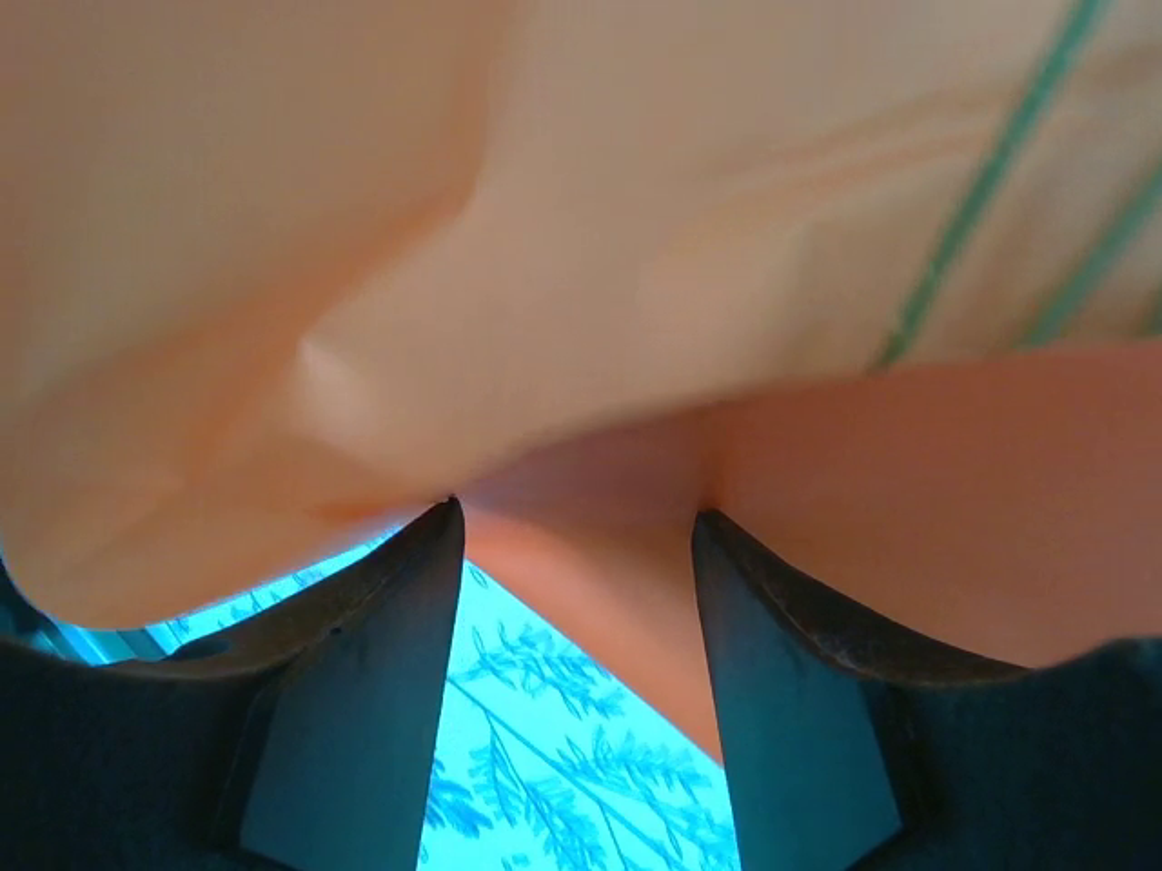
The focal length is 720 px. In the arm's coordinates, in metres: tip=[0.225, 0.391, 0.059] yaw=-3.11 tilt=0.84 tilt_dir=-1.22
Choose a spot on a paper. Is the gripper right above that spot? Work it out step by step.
Paper: at (600, 236)
Spot straight below the gripper: (611, 504)
Error right in the image ≈ -0.003 m
Error up in the image ≈ 0.063 m
Image right, in the arm's axes = (cos(yaw), sin(yaw)) = (cos(-3.11), sin(-3.11)) = (-1.000, -0.032)
Image up, in the arm's axes = (-sin(yaw), cos(yaw)) = (0.032, -1.000)
Move = error right * image right + error up * image up = -0.003 * (-1.000, -0.032) + 0.063 * (0.032, -1.000) = (0.005, -0.063) m
Goal = tip + move = (0.225, 0.391) + (0.005, -0.063) = (0.230, 0.328) m
Distance to move = sqrt(0.005^2 + (-0.063)^2) = 0.063 m
Lined up (within 0.02 m)? 0.063 >= 0.02, so no
